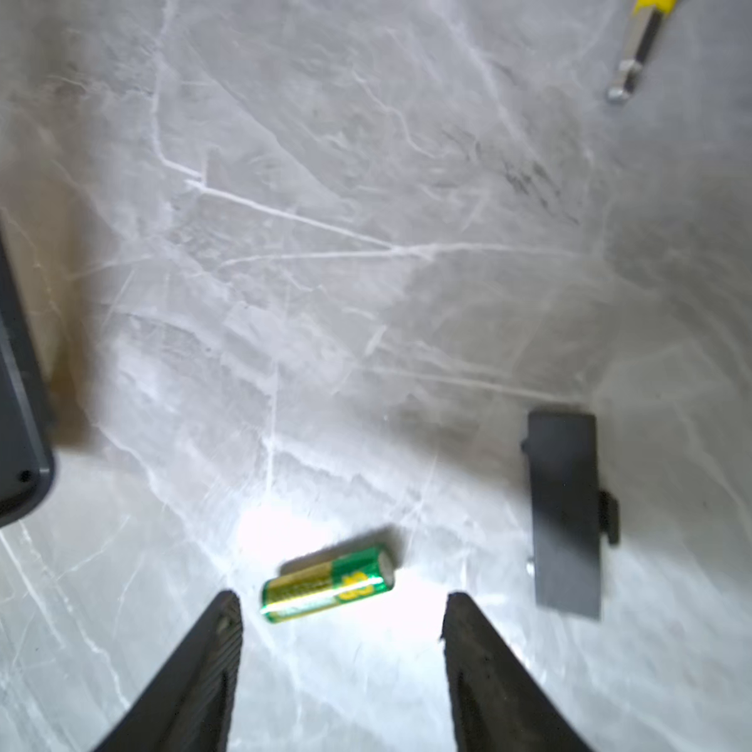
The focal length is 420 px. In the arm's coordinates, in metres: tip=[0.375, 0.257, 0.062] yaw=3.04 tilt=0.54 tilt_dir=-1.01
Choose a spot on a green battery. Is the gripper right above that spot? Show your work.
Green battery: pixel (360, 575)
Going straight down, the gripper lands at: (393, 528)
Error right in the image ≈ -0.009 m
Error up in the image ≈ -0.012 m
Image right, in the arm's axes = (cos(yaw), sin(yaw)) = (cos(3.04), sin(3.04)) = (-0.995, 0.101)
Image up, in the arm's axes = (-sin(yaw), cos(yaw)) = (-0.101, -0.995)
Move = error right × image right + error up × image up = -0.009 × (-0.995, 0.101) + (-0.012) × (-0.101, -0.995) = (0.010, 0.011) m
Target = tip + move = (0.375, 0.257) + (0.010, 0.011) = (0.385, 0.268) m
Distance to move = √(0.010² + 0.011²) = 0.015 m
Lined up (within 0.02 m)? 0.015 < 0.02, so yes
